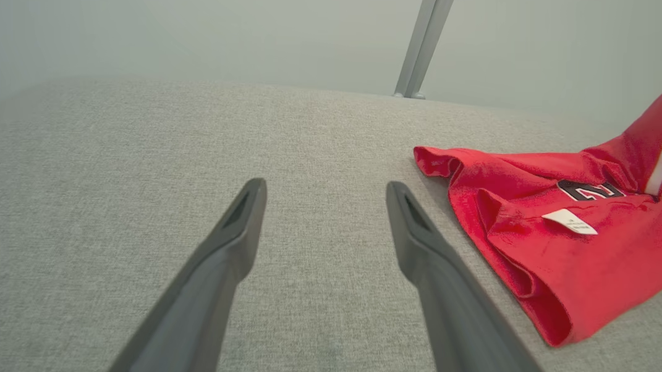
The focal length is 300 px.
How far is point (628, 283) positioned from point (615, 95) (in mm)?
910

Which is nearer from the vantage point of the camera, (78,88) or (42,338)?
(42,338)

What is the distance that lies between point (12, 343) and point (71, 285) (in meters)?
0.03

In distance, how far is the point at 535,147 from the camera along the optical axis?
0.34 meters

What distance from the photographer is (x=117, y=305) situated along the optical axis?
0.15 m

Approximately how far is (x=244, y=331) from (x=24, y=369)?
10.1 cm

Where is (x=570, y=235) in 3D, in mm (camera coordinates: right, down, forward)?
(181, 38, 234)

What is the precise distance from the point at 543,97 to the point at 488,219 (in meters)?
0.77

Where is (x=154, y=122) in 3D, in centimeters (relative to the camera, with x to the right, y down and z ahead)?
(-16.5, -6.0, 27.3)

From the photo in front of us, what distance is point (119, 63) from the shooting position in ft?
1.92

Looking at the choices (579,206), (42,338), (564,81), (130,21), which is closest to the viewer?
(42,338)

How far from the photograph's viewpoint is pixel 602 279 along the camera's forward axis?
0.21 metres

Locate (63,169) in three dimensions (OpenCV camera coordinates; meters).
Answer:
(-0.202, -0.013, 0.214)

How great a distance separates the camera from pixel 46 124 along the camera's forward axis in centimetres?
24.9

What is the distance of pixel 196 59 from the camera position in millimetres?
613

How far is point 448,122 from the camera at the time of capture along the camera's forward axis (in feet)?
1.21

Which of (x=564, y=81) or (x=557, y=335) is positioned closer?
(x=557, y=335)

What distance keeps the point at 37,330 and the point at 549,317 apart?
0.931 ft

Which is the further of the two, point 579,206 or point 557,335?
point 579,206

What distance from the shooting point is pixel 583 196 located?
26.1cm

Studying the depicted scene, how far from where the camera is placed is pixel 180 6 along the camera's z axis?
1.769 ft

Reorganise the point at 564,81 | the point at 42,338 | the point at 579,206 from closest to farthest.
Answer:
the point at 42,338 → the point at 579,206 → the point at 564,81

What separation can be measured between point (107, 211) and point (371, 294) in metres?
0.18
